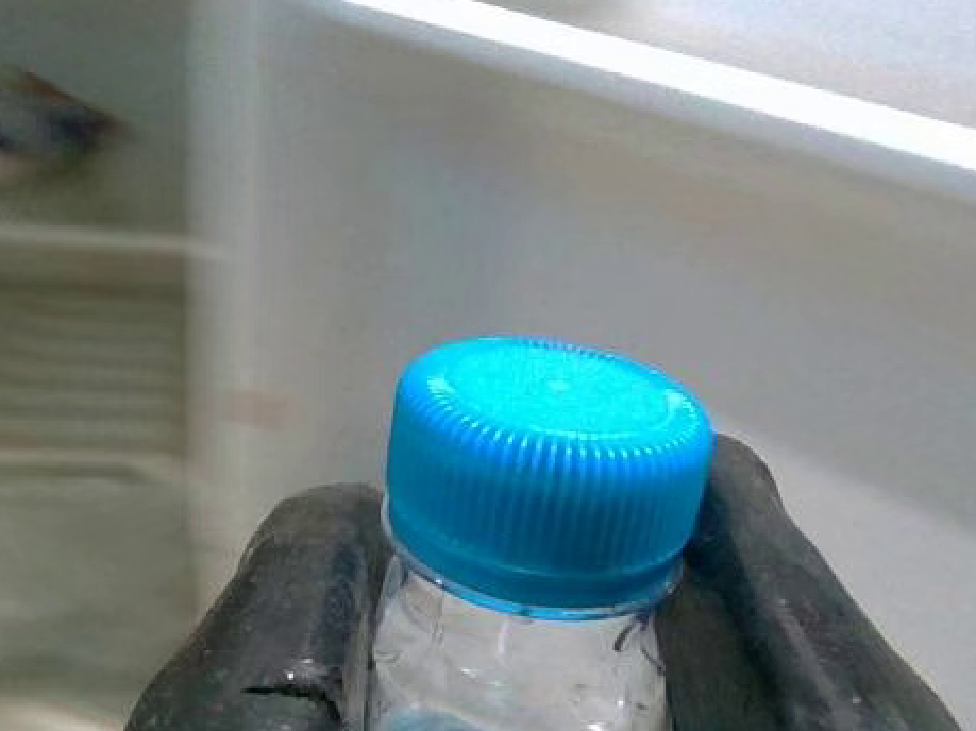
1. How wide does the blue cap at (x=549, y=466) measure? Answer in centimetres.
around 2.8 cm
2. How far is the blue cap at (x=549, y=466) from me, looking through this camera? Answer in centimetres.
around 6.7 cm
